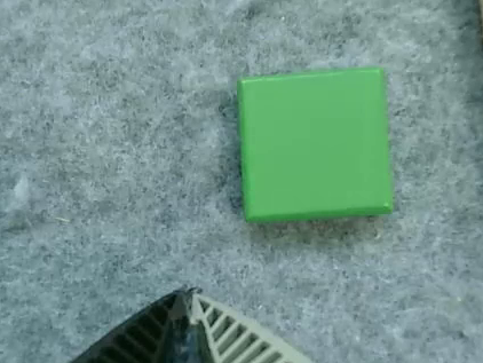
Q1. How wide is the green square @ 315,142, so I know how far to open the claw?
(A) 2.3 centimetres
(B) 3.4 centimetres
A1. B

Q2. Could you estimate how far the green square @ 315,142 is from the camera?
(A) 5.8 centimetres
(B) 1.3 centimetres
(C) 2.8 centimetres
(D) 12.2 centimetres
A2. D

